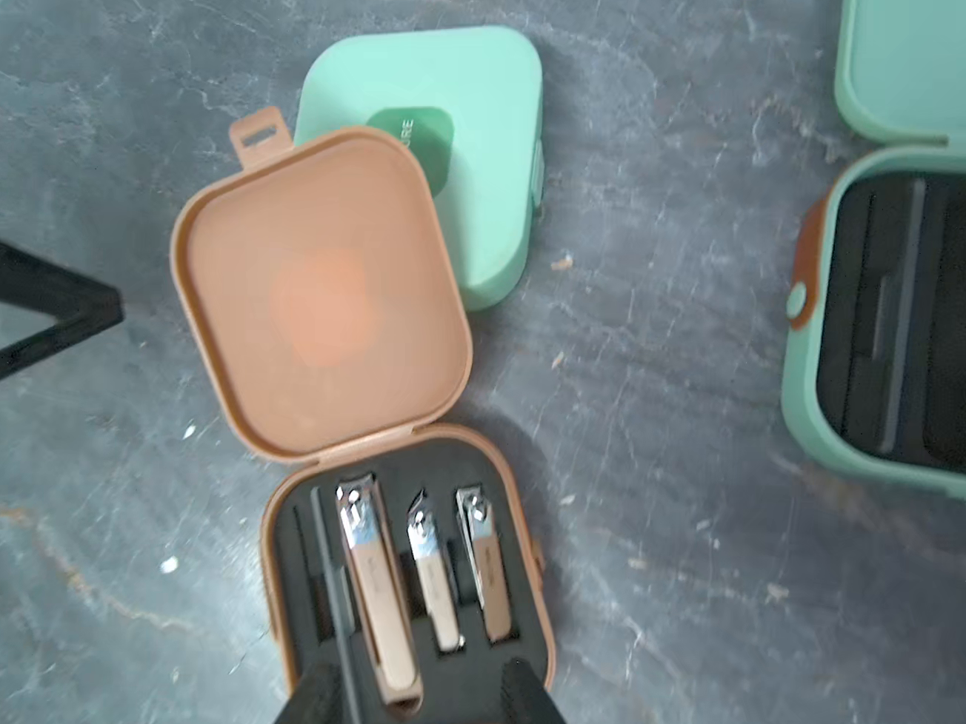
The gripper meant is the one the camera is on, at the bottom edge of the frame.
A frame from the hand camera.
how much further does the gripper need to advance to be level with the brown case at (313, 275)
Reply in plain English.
The approach depth from the fingertips to the brown case at (313, 275) is about 136 mm.
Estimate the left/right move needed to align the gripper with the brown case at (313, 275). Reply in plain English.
Measured left/right from the fingertips, the brown case at (313, 275) sits 45 mm left.
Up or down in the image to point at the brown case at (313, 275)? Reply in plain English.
Per the wrist feed, pointing the jaws at the brown case at (313, 275) needs a move up.
